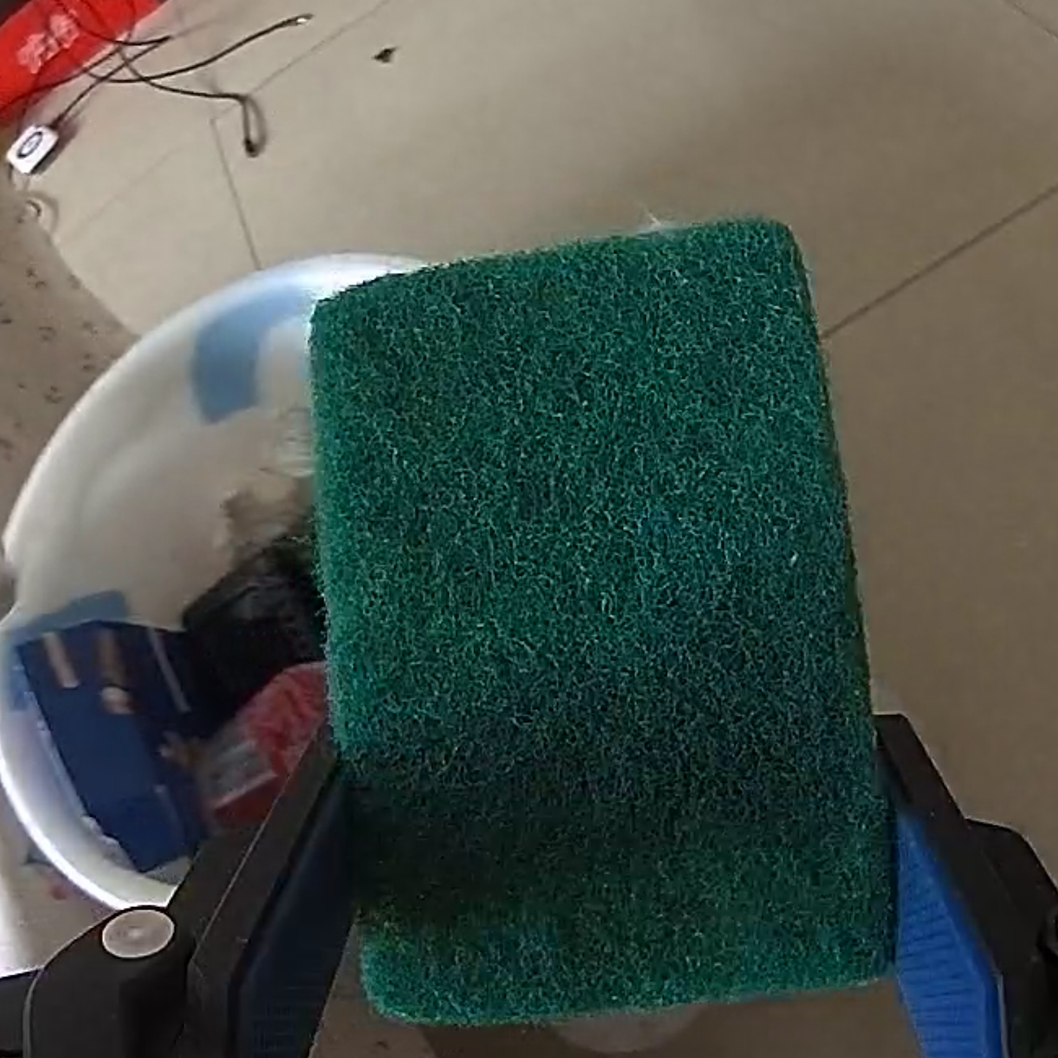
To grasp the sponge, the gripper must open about 5.5cm.
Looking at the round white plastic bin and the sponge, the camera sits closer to the sponge.
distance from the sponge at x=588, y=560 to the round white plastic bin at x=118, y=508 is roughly 24.6cm
